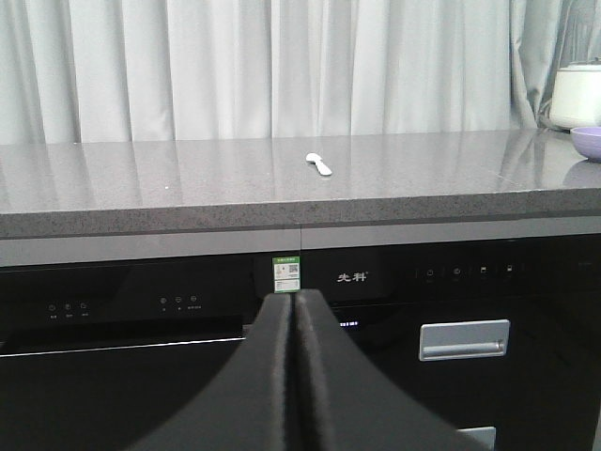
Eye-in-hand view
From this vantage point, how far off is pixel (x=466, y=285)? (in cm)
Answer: 81.9 cm.
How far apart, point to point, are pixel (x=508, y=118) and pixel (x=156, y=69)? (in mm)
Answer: 1003 mm.
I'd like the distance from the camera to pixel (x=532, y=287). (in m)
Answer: 0.831 m.
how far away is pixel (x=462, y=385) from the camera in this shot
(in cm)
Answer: 88.2 cm.
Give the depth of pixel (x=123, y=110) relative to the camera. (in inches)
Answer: 50.8 in.
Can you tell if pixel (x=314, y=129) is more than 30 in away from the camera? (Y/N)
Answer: Y.
